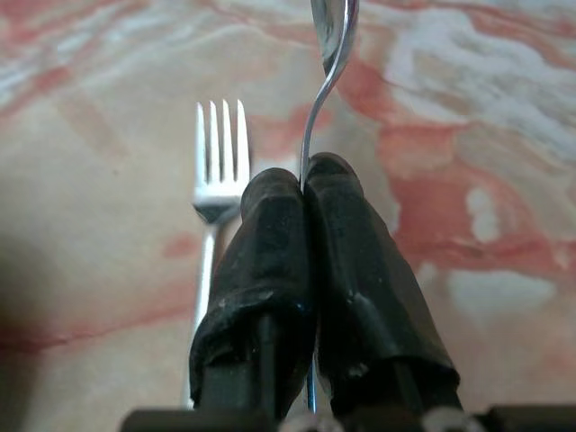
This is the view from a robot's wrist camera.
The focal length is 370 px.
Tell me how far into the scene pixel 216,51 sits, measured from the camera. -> around 22.2cm
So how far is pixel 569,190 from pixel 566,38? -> around 10.7cm
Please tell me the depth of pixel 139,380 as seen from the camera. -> around 12.0cm
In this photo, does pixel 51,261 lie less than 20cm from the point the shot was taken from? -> yes
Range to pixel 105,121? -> around 19.7cm
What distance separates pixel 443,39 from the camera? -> around 20.7cm
